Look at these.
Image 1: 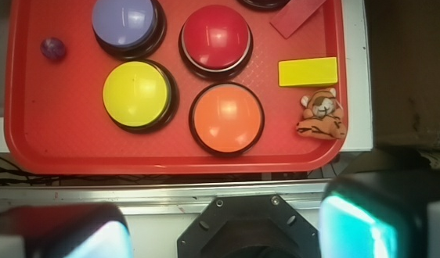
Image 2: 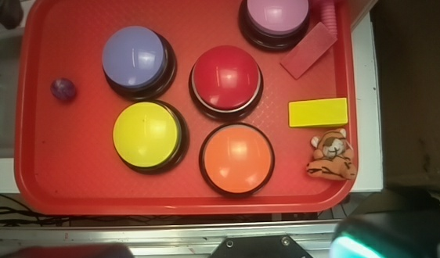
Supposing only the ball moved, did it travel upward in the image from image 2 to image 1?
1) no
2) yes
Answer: 2
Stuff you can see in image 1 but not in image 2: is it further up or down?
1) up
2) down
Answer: 2
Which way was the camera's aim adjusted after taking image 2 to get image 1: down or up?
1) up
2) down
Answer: 2
